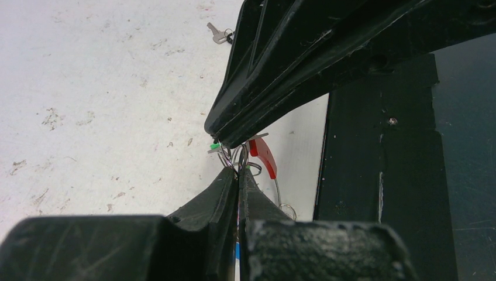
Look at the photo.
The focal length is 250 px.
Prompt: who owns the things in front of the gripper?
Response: can't tell from a photo

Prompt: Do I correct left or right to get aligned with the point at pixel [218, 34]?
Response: left

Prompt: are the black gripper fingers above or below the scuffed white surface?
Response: above

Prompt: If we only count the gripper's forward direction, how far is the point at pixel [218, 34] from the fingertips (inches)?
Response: ~11.8 in

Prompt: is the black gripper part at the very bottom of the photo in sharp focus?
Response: no, it looks blurry compared with the stuff further away.

